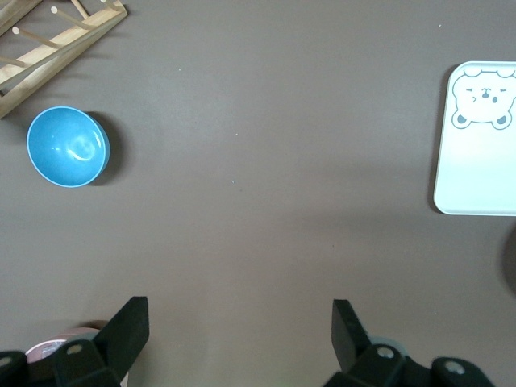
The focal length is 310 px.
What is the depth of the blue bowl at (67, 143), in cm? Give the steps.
Real size ≈ 13.0 cm
Edges: (40, 173), (94, 119)
Size in the image = √((94 - 40)² + (173 - 119)²) = 76 px
Depth = focal length · real size / size in the image = 310 · 13.0 / 76 = 53.0 cm
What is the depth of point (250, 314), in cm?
62.7
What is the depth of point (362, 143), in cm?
56.2
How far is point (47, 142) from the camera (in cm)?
53.7
